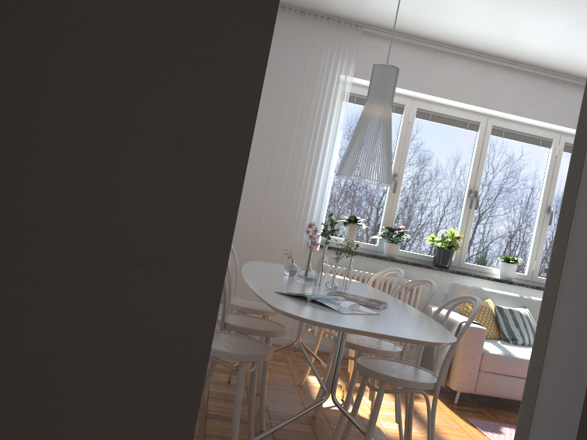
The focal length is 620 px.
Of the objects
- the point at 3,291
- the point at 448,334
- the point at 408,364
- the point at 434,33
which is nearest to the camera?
the point at 3,291

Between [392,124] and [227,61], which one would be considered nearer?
[227,61]

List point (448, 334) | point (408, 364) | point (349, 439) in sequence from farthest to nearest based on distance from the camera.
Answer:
point (349, 439) > point (408, 364) > point (448, 334)

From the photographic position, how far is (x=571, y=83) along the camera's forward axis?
224 inches

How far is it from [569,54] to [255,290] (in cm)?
383

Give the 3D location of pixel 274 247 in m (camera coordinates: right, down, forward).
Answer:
(-0.16, 0.24, 5.34)

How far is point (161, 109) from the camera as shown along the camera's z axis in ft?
2.20

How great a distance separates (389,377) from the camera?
2692 millimetres

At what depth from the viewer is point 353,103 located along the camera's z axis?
572 centimetres

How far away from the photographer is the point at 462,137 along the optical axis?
586cm

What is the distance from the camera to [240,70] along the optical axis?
68 cm

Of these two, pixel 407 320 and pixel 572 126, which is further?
pixel 572 126

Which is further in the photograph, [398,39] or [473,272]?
[473,272]

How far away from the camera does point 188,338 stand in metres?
0.68

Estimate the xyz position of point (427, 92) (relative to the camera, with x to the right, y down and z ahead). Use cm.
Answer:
(121, -115, 555)

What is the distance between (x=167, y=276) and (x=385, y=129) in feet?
8.16

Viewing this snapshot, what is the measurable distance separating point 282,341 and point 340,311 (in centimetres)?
297

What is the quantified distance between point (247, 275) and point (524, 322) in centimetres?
282

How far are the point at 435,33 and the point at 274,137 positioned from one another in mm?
1642

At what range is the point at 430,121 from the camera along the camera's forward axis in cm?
582

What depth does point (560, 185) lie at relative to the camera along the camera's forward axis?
5.98 meters

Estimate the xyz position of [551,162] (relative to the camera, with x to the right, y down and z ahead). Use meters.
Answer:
(2.50, -0.56, 5.93)

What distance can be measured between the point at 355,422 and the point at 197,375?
2217 mm
